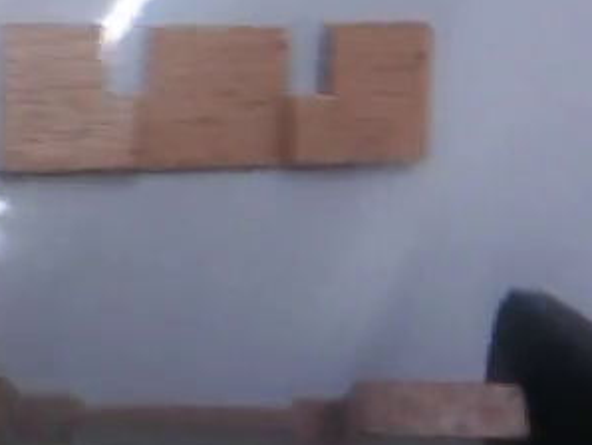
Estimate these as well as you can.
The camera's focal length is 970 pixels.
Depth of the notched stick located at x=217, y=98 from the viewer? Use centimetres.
16.8 cm
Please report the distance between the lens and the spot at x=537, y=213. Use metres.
0.182 m
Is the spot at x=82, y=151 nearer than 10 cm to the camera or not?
no
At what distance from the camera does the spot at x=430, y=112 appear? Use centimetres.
17.8 cm
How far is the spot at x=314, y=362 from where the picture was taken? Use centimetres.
17.5 cm
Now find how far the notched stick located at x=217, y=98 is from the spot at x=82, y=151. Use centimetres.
2.5 cm
